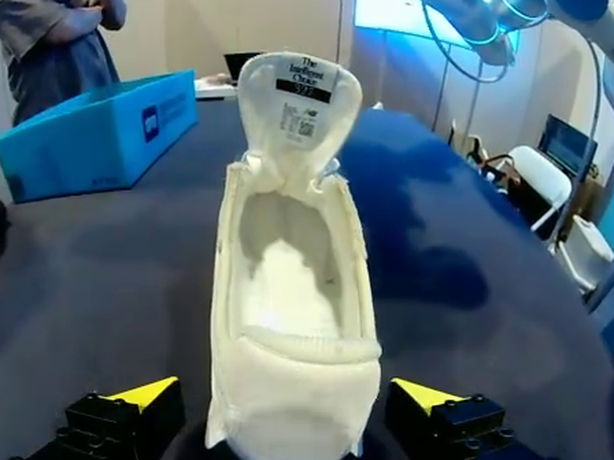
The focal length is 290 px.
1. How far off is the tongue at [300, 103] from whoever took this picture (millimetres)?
172
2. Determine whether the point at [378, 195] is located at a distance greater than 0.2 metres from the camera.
Yes
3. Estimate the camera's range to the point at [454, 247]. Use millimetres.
313
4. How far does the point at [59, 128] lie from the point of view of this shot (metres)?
0.287
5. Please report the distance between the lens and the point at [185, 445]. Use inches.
4.9
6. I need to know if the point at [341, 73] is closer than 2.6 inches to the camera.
No
